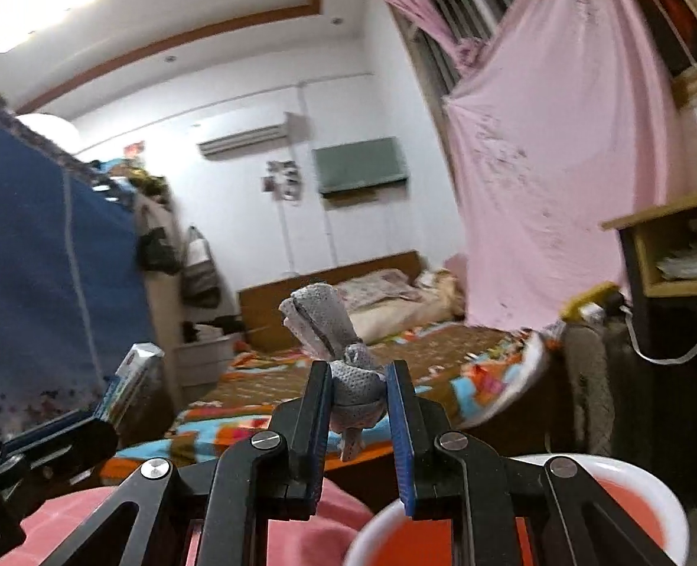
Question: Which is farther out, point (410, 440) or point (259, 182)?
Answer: Point (259, 182).

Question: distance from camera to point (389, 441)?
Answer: 0.71 m.

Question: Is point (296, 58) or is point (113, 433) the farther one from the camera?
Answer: Point (296, 58).

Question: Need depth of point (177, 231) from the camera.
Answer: 2.75 m.

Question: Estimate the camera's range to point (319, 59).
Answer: 2.97 m.

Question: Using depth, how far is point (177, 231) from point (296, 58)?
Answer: 1.94 m.

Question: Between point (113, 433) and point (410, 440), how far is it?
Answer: 0.12 m.

